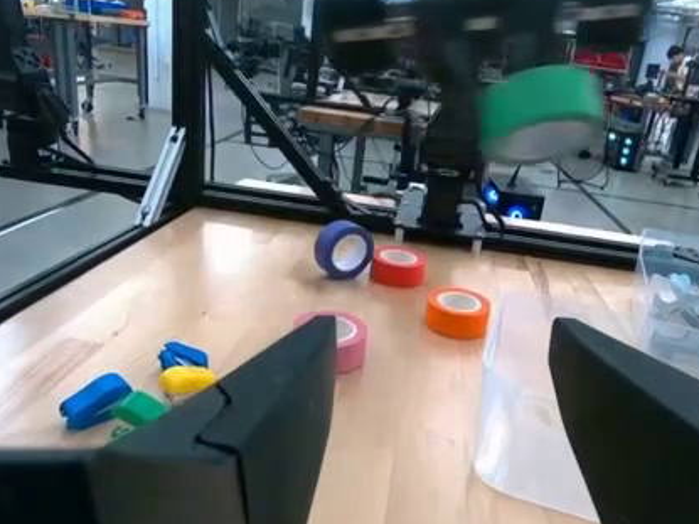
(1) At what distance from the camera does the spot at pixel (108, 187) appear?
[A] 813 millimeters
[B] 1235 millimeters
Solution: A
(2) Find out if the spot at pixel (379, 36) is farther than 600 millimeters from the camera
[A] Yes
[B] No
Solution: B
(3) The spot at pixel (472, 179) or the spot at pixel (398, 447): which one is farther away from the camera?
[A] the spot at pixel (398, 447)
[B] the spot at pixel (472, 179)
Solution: B
